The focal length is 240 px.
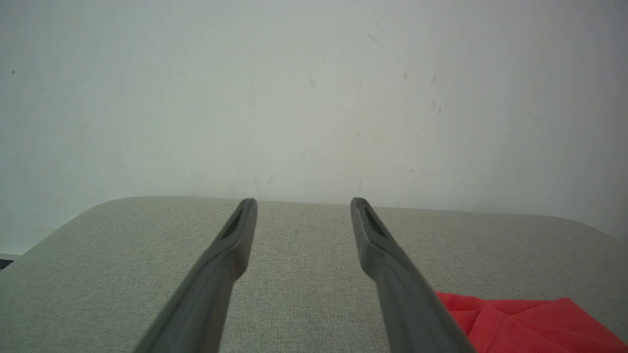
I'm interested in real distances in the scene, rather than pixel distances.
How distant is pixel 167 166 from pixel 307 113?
0.368m

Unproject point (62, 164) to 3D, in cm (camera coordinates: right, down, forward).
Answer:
(-62.6, -1.4, 58.2)

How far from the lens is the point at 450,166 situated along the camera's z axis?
2.015 feet

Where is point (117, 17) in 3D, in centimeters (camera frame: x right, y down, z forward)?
(-38.2, -30.2, 45.5)

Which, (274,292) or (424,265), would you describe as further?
(424,265)

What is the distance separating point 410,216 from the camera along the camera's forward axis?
43.6 centimetres

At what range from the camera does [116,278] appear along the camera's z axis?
10.55 inches

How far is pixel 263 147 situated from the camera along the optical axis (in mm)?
579

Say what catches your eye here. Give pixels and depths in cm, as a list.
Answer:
- garment (515,318): 24.0 cm

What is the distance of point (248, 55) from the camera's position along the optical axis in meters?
0.493

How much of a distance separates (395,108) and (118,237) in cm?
56.4

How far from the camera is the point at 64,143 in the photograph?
1.832 ft

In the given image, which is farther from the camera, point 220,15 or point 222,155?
point 222,155

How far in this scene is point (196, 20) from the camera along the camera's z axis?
46.3 centimetres

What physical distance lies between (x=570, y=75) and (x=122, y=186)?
1.124 metres

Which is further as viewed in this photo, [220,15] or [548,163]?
[548,163]

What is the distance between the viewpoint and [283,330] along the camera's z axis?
224 millimetres

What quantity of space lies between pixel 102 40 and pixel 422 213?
720 millimetres
